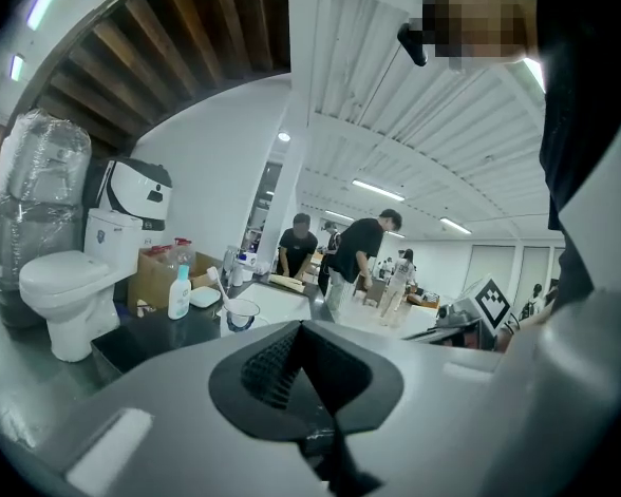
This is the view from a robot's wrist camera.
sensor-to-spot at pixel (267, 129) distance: 1.28 metres.
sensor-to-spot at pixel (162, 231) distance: 1.09 metres.
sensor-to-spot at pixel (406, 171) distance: 2.62 metres.
